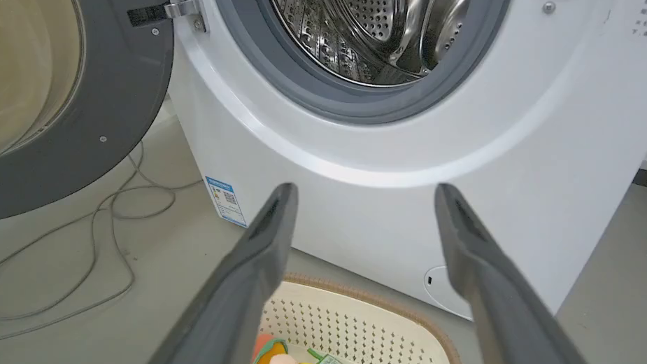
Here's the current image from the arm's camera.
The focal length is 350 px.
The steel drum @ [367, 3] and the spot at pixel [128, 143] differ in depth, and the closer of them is the spot at pixel [128, 143].
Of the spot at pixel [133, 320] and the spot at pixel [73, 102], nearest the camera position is the spot at pixel [73, 102].
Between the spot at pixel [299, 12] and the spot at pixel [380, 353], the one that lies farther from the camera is the spot at pixel [299, 12].
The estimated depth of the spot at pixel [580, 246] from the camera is 33 cm.
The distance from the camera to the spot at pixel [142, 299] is 64 cm.
